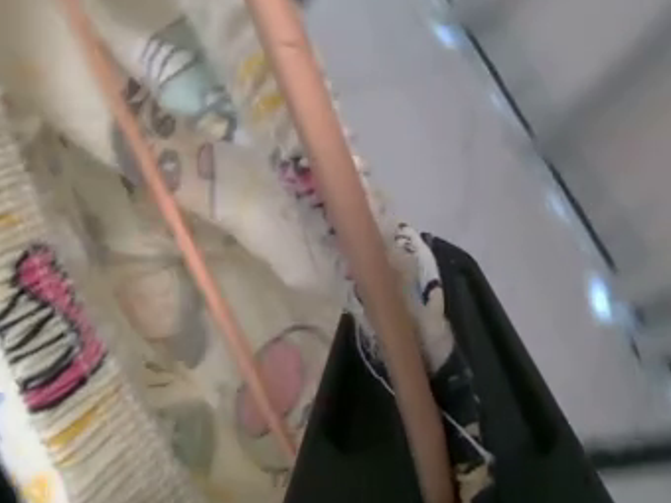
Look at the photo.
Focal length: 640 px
Operator: How far does the camera sit from the spot at (527, 215)? Tell me briefly.
Robot: 1.48 m from the camera.
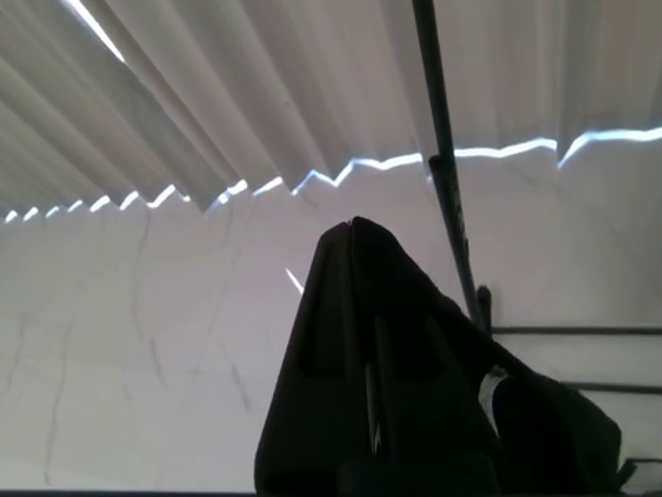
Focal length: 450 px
Operator: How far does the camera sit from the spot at (123, 185)? Tell me briefly.
Robot: 2.00 m from the camera.
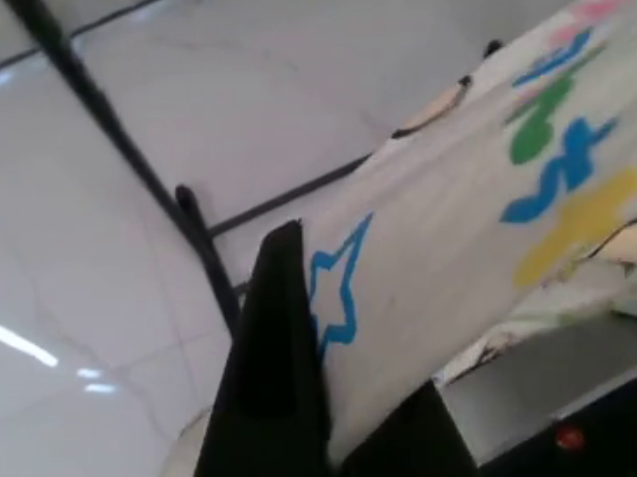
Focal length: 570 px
Operator: How far does the camera sit from the spot at (23, 391)? Tell me briefly.
Robot: 1.03 m from the camera.
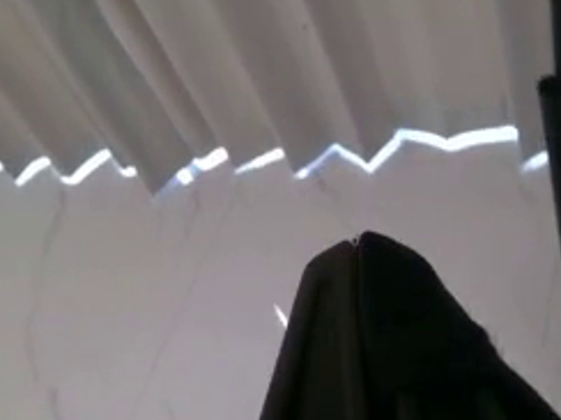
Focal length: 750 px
Operator: How far does the camera sit from the spot at (274, 58)? Tell me briefly.
Robot: 1.68 m from the camera.
